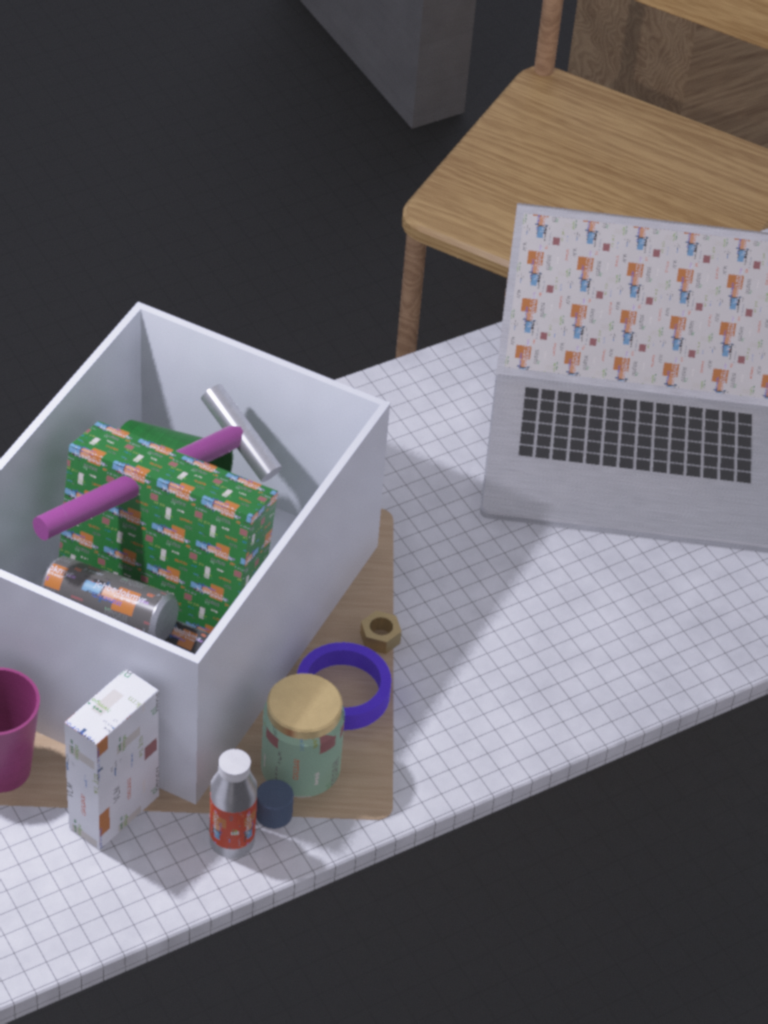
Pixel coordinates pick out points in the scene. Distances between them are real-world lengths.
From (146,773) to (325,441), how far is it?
1.403 feet

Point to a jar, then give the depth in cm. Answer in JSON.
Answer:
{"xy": [303, 734], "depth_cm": 253.5}

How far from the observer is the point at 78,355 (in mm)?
3943

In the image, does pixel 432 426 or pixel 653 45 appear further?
pixel 653 45

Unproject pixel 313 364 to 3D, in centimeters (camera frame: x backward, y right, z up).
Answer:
(-396.1, -10.7, 22.4)

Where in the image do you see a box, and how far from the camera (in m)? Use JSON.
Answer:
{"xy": [112, 758], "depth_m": 2.472}

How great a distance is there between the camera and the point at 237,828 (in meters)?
2.52

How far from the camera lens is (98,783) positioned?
247.4cm

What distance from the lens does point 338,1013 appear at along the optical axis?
10.455ft

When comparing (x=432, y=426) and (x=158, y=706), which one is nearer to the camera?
(x=158, y=706)

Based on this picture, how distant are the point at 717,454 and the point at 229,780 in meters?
0.78

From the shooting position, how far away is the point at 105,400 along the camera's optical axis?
2768 mm

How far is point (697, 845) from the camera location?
3392 mm

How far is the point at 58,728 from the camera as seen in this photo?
2623mm

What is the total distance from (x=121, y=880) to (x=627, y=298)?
92.2 cm

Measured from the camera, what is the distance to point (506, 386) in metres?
3.02

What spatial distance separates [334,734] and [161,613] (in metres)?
0.21

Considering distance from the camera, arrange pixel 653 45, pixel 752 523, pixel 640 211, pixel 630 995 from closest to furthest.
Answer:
1. pixel 752 523
2. pixel 630 995
3. pixel 640 211
4. pixel 653 45

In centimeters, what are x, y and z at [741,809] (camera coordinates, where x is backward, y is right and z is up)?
(-343.7, 47.1, -39.2)
